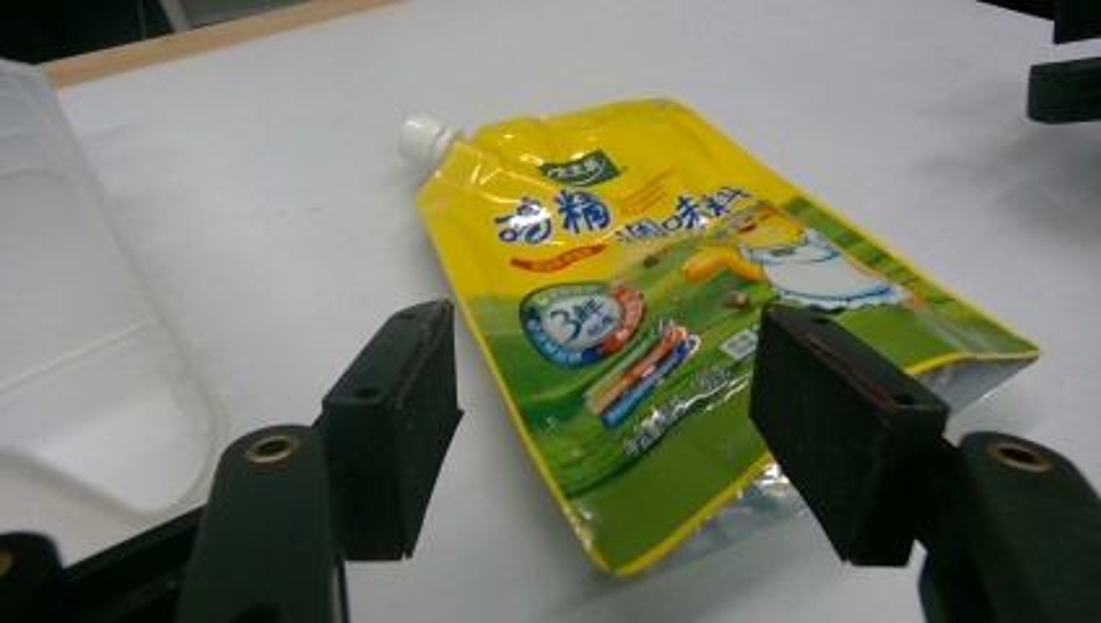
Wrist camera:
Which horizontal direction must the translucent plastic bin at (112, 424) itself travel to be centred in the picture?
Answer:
right
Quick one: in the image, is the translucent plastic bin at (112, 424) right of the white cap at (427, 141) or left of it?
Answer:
left
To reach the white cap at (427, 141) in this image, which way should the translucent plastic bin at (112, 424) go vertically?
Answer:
up
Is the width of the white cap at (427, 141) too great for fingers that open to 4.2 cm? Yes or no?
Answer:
no
